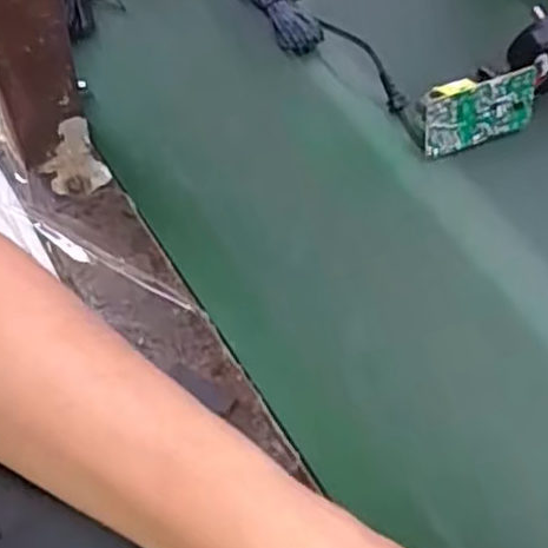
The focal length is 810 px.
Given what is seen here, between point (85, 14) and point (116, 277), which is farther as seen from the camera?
point (85, 14)

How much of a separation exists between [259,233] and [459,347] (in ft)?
0.382

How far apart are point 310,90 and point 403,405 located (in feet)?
0.634

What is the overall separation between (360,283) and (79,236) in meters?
0.148

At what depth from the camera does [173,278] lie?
412 millimetres

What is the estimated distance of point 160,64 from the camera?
1.589 ft

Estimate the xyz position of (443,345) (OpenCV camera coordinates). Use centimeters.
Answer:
(8.1, 3.5, 41.0)

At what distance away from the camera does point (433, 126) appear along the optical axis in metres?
0.450

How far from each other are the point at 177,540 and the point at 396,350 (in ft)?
0.599

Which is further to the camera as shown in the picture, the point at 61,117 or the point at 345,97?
the point at 345,97

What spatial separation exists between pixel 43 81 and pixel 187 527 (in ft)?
0.783

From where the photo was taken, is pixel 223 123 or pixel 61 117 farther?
pixel 223 123

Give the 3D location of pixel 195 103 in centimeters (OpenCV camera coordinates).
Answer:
(-4.7, -10.0, 46.8)

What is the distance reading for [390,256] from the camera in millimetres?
433

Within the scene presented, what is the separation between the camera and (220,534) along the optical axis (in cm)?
24.4

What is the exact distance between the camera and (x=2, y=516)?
34.0cm

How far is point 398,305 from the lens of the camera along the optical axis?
0.420 meters

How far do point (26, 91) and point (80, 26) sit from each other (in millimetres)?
121

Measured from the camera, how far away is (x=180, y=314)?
40.2 cm

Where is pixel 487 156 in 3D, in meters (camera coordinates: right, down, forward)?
(0.117, -0.066, 0.474)

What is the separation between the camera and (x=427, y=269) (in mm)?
428
